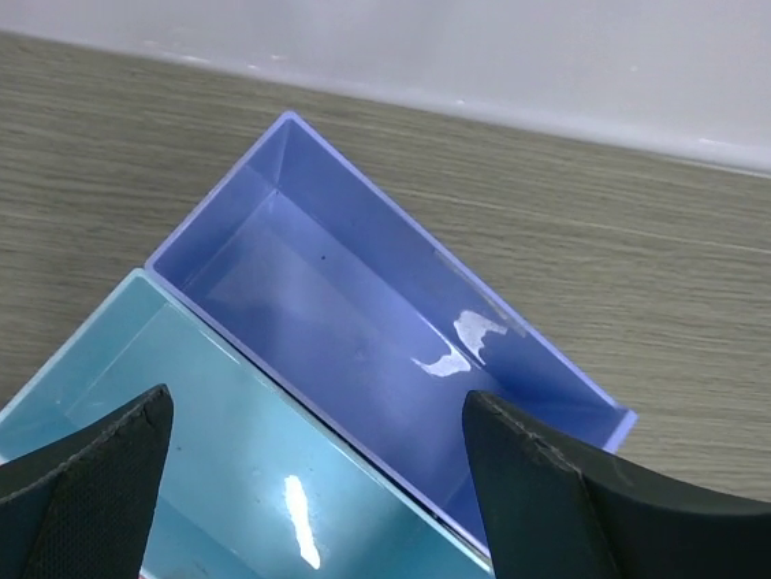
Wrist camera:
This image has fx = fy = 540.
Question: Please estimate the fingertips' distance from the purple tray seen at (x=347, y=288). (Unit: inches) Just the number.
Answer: 4.6

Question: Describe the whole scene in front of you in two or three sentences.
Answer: Two open, rectangular plastic containers, one purplish-blue and one light teal, sit side by side at an angle on a surface with a grey-brown wood grain. A glossy white surface runs along the top of the view. The two dark fingers of my gripper reach in from the bottom.

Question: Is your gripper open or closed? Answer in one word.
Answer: Open

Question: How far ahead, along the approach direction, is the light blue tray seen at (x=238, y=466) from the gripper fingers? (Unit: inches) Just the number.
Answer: 1.2

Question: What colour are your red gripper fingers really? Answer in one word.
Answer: Black

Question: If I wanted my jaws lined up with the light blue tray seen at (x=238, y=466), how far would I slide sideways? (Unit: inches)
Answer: left: 1.6

